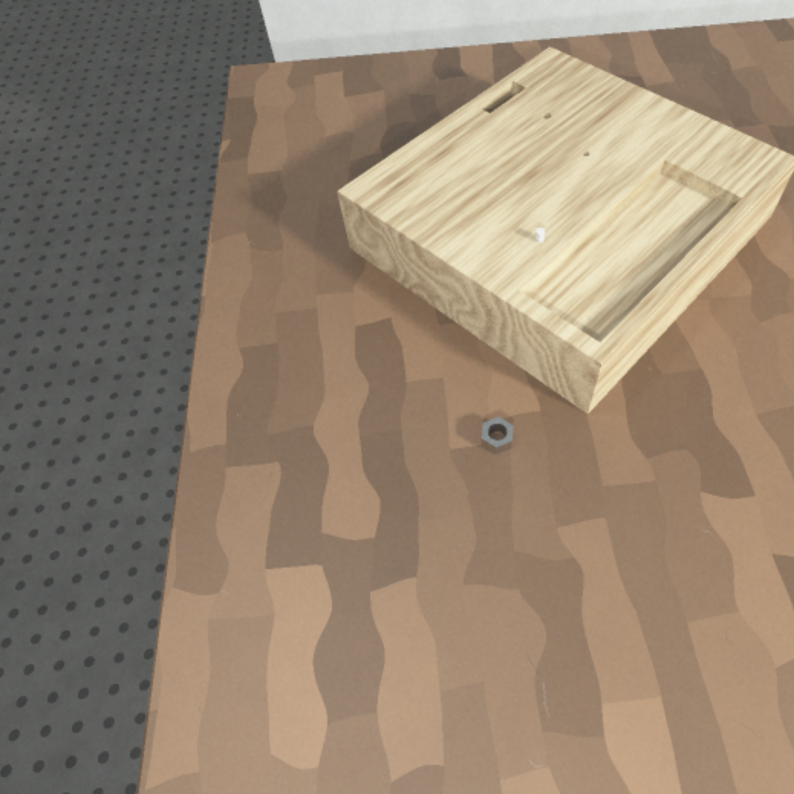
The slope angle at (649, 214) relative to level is 0°.
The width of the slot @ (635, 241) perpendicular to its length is 5.2 cm.
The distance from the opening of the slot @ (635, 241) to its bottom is 0.9 cm.
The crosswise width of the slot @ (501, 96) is 1.3 cm.
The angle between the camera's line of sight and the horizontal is 57°.
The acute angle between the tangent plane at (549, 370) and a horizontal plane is 90°.
